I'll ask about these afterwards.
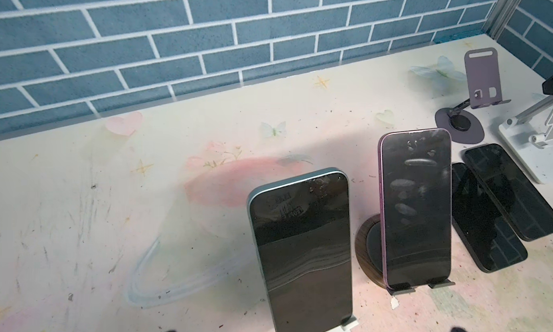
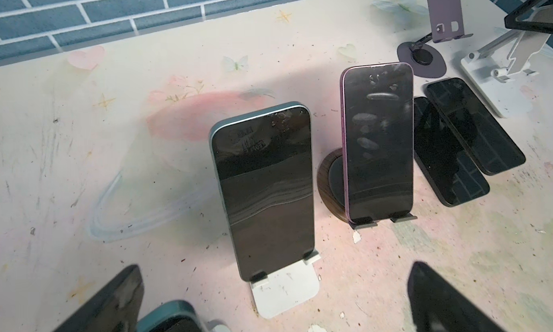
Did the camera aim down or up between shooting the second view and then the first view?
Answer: up
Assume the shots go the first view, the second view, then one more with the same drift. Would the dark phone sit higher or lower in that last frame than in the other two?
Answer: higher
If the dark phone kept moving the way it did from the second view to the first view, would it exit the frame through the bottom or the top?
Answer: the bottom
